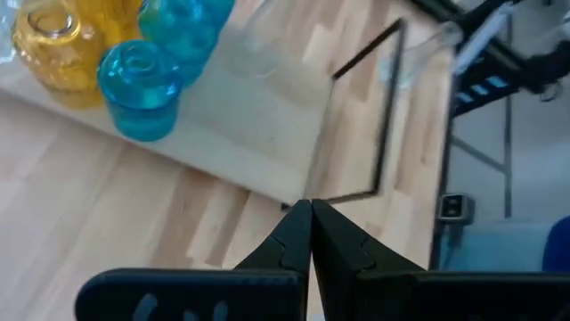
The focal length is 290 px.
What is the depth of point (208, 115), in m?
0.34
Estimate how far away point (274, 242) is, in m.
0.07
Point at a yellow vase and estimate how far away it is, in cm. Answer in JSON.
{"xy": [58, 41], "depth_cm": 20.6}
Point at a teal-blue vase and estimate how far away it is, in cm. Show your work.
Location: (139, 77)
Opposite edges: (107, 103), (181, 75)
Apparent span = sqrt((181 - 107)^2 + (103 - 75)^2) = 79 px
Actual span: about 6.2 cm
Distance = focal length * actual span / apparent span = 290 * 6.2 / 79 = 22.8 cm
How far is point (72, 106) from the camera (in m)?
0.27
